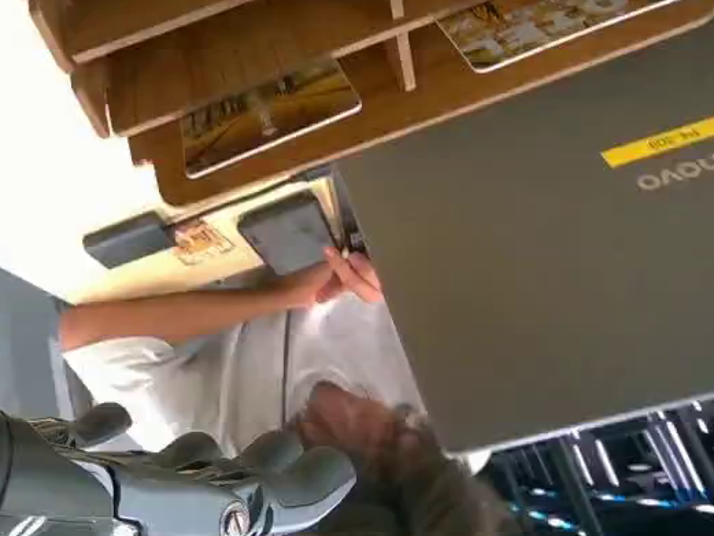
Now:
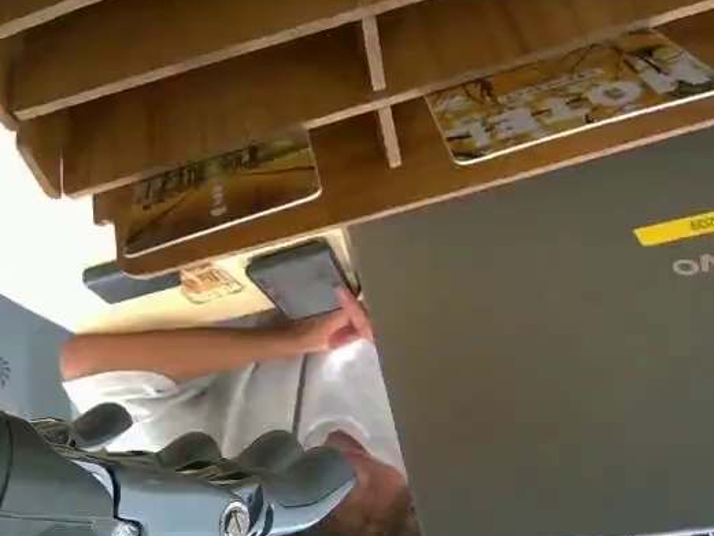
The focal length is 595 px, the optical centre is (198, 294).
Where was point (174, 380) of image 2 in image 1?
[170, 343]
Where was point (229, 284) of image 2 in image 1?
[221, 243]
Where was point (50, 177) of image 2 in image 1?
[101, 117]
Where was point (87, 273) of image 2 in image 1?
[86, 239]
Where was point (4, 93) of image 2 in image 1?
[62, 40]
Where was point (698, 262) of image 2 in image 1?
[659, 177]
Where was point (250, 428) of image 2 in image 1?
[242, 388]
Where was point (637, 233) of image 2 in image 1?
[604, 156]
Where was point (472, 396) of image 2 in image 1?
[470, 313]
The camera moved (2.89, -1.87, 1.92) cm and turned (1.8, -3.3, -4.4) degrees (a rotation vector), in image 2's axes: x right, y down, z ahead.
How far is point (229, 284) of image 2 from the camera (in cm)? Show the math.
Same point in image 1: (221, 243)
Lens distortion: small
Corrected for the turn = (221, 243) rotated by (-1.8, 3.3, 4.4) degrees = (258, 265)
Parallax in x = 258 - 229 = 29 px
Pixels from centre = 258 - 198 = 60 px
Depth = (focal length × move right - pixels from centre × move ahead) / parallax = (595 × 2.89 - 60 × 1.92) / 29 = (1719.55 - 115.2) / 29 = 1604.35 / 29 = 55.3 cm
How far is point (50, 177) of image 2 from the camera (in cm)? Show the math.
Same point in image 1: (101, 117)
Lens distortion: small
Corrected for the turn = (101, 117) rotated by (-1.8, 3.3, 4.4) degrees = (149, 133)
Parallax in x = 149 - 50 = 99 px
Pixels from centre = 149 - 198 = -49 px
Depth = (focal length × move right - pixels from centre × move ahead) / parallax = (595 × 2.89 - (-49) × 1.92) / 99 = (1719.55 - (-94.08)) / 99 = 1813.63 / 99 = 18.3 cm
